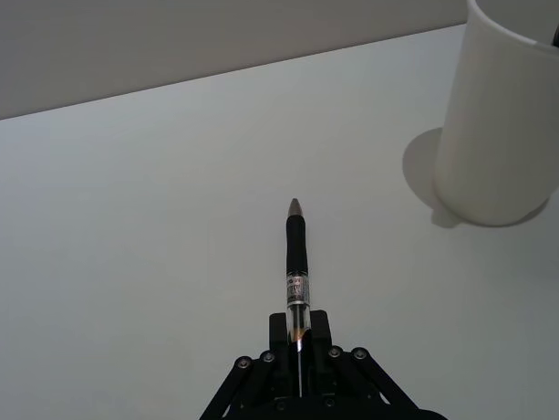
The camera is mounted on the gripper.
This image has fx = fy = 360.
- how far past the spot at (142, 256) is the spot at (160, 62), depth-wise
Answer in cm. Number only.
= 10.1
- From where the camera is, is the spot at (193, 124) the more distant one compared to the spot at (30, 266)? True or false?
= true
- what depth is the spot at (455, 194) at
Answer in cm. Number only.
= 20.6
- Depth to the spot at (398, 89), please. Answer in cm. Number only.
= 30.1
